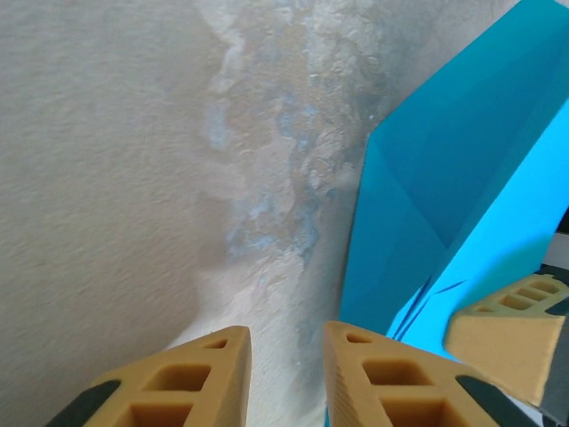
### For this image, determine the depth of the spot at column 334, row 165. Give it in metres.
0.125 metres

### For this image, determine the depth of the spot at column 68, row 22. Give it in metres.
0.060 metres

### For this image, determine the depth of the spot at column 66, row 148. Give it in metres.
0.065 metres

### For this image, determine the depth of the spot at column 56, row 212. Give it in metres.
0.067 metres

### For this image, determine the depth of the spot at column 528, row 338. Give it in metres.
0.126 metres

